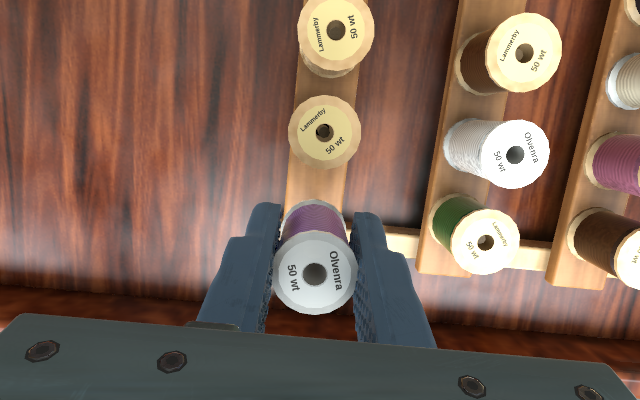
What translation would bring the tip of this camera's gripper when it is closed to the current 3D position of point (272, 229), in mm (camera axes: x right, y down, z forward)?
(-14, -2, -25)

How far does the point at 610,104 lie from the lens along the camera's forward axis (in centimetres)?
21.6

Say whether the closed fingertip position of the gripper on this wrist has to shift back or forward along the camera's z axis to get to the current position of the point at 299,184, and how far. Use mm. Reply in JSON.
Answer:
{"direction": "forward", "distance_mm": 57}

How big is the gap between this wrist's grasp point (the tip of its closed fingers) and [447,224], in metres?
0.074

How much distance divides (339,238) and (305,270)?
0.020 meters

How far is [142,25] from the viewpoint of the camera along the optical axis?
228mm

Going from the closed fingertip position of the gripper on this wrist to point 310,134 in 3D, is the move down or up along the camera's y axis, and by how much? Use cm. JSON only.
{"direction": "up", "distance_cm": 4.0}

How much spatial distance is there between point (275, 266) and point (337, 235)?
2.3cm

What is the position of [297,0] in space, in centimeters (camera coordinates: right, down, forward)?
(-1.3, -11.2, 22.7)

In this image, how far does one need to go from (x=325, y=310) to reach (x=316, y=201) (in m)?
0.055

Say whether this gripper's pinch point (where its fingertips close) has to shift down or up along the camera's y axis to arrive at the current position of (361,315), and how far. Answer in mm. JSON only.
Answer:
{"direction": "down", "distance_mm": 22}

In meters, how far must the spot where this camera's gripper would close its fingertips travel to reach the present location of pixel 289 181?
0.063

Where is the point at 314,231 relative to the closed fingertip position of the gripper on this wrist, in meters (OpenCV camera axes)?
(0.000, -0.002, -0.034)

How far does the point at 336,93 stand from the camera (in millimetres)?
211

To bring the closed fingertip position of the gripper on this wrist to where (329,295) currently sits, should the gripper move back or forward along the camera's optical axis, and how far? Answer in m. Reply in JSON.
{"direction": "back", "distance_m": 0.029}

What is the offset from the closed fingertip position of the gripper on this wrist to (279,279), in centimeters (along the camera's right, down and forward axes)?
(-1.1, 1.4, -3.1)

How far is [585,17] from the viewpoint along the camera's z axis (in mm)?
233

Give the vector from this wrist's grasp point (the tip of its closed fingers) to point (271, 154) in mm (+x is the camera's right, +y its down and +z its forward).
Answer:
(-27, -39, 82)

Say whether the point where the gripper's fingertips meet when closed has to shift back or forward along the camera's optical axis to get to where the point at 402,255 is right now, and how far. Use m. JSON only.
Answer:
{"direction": "back", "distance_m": 0.032}

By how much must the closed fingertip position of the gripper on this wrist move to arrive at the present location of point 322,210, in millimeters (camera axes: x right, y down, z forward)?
(3, -8, 0)
